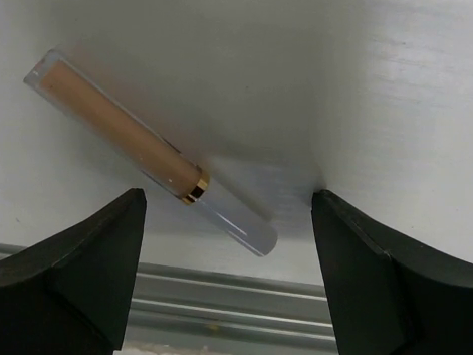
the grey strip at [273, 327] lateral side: right
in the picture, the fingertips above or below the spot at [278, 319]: above
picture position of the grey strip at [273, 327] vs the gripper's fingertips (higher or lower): lower
